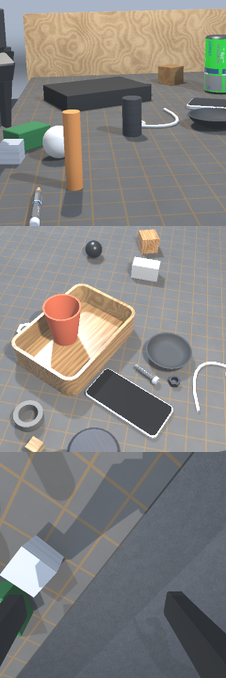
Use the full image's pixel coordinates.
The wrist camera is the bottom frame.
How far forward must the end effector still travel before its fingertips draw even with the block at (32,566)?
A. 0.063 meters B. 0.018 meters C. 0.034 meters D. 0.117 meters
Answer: B.
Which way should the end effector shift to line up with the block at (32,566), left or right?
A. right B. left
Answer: B.
